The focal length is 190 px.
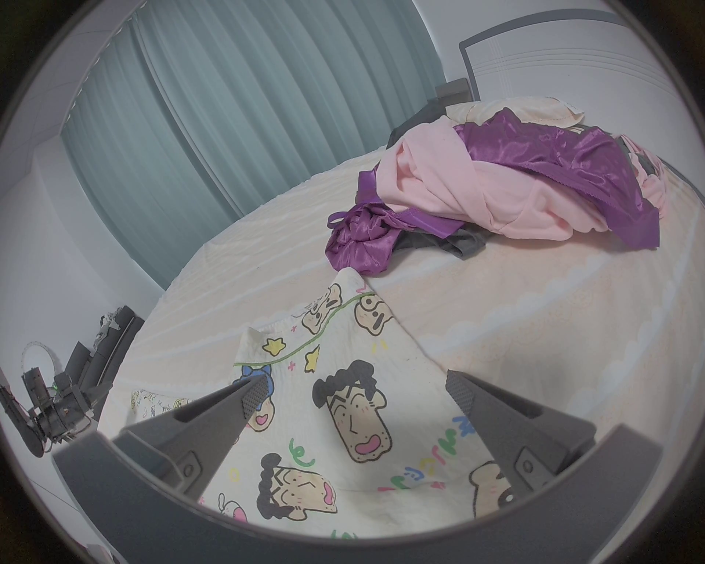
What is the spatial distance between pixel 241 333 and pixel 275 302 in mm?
60

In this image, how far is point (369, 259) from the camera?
17.4 centimetres

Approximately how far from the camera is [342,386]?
113mm

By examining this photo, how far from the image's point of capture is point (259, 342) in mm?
166

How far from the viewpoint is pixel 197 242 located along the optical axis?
1.357 m

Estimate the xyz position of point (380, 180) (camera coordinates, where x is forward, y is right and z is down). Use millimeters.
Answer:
(152, 25, -88)

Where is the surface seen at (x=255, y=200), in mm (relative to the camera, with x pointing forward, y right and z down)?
(1235, -702, -599)

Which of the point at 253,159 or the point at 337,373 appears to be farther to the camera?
the point at 253,159

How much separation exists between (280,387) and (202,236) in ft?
5.818

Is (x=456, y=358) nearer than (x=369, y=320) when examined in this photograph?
Yes

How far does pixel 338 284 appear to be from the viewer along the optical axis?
0.569 ft

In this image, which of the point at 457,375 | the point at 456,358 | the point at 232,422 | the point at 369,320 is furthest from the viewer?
the point at 369,320

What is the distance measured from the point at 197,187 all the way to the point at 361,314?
5.448 feet

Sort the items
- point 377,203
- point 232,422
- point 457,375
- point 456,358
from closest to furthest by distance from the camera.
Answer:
point 232,422, point 457,375, point 456,358, point 377,203

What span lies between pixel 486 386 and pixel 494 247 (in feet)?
0.451

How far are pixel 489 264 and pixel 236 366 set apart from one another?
237 millimetres

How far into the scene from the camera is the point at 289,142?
1.021 metres

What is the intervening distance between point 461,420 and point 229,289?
0.393 metres

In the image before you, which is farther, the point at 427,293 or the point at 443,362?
the point at 427,293

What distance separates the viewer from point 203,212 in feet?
3.967

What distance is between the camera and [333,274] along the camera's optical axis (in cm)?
21.9

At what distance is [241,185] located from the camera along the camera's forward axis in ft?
3.772

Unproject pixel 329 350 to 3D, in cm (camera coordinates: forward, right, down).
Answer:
(13.5, -1.7, 5.0)
